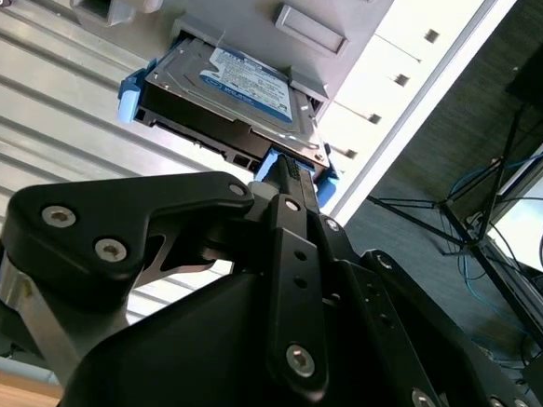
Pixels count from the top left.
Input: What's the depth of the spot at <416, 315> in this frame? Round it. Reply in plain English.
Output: The spot at <416, 315> has a depth from the camera of 10 cm.
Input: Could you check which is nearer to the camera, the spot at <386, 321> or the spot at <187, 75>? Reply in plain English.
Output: Comparing the spot at <386, 321> and the spot at <187, 75>, the smaller distance from the camera belongs to the spot at <386, 321>.
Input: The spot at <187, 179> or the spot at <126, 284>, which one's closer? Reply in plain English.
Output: Of the spot at <187, 179> and the spot at <126, 284>, the one nearer the lens is the spot at <126, 284>.
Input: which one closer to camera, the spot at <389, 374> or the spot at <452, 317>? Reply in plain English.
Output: Looking at the spot at <389, 374> and the spot at <452, 317>, the camera sits closer to the spot at <389, 374>.
